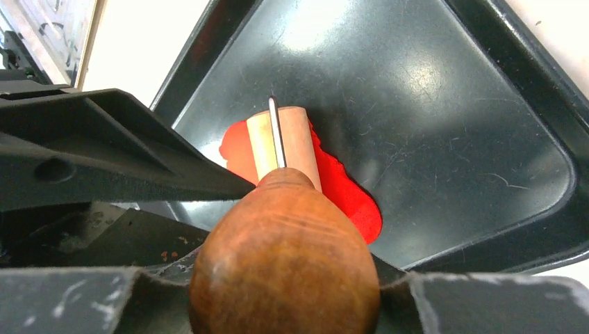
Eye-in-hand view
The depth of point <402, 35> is 6.6 in.
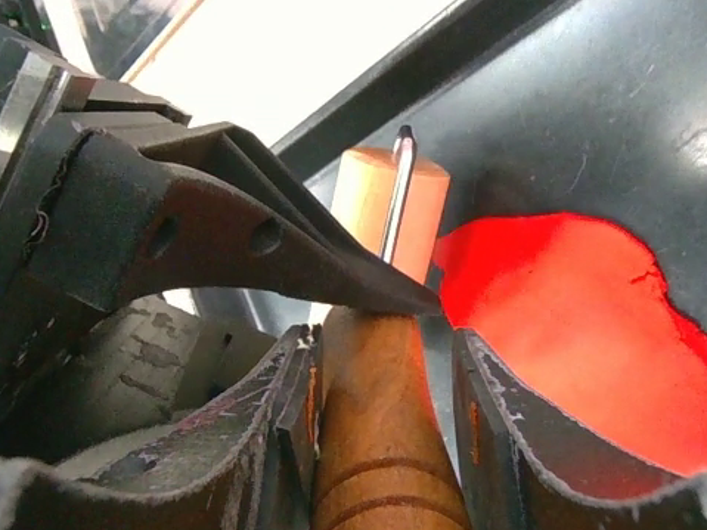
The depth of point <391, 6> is 10.6 in.
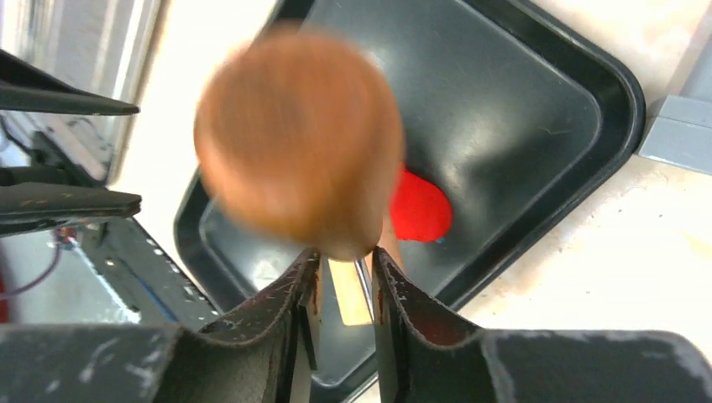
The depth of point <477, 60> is 8.9 in.
